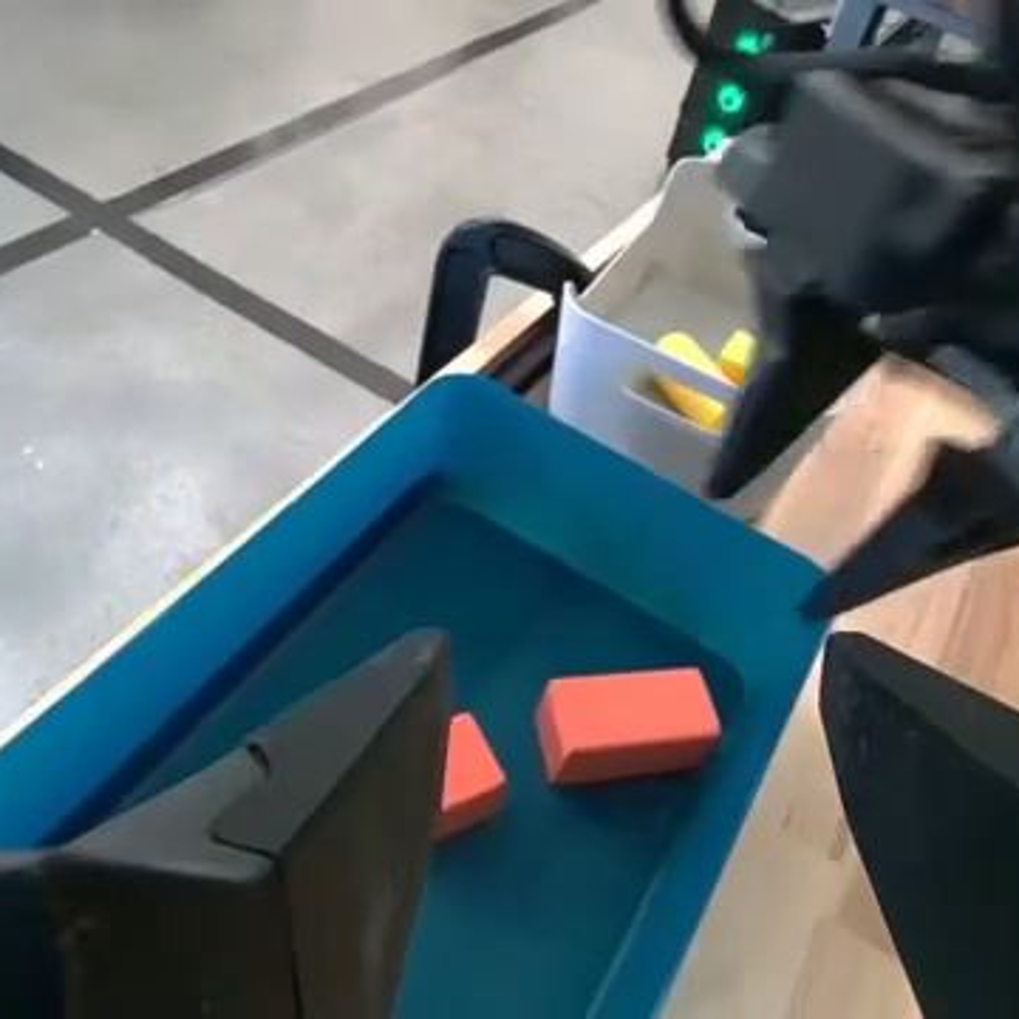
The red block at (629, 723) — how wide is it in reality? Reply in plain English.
The real-world width of the red block at (629, 723) is close to 4 cm.
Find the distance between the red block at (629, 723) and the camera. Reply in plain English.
The red block at (629, 723) has a depth from the camera of 33 cm.
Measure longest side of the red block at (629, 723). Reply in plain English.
From one end to the other, the red block at (629, 723) is roughly 7 cm.
